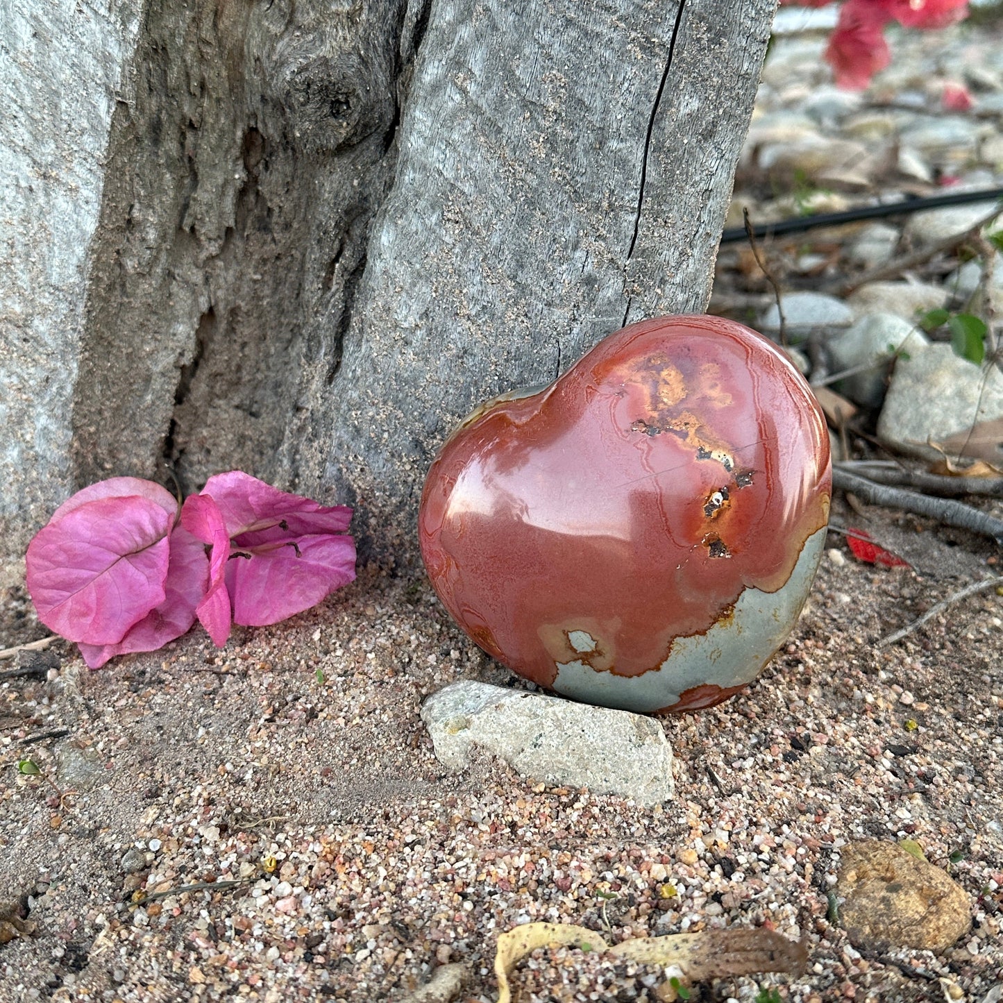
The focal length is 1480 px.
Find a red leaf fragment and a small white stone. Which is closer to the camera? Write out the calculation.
Red leaf fragment: at (872, 550), depth ≈ 39.5 cm
Small white stone: at (552, 739), depth ≈ 30.4 cm
Depths: 30.4 < 39.5
Answer: small white stone
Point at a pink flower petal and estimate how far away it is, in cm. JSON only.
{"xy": [216, 536], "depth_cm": 32.3}
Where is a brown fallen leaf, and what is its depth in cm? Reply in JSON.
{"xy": [718, 953], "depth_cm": 27.3}
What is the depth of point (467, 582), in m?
0.311
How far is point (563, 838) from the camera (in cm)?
29.5
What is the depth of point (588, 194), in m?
0.322
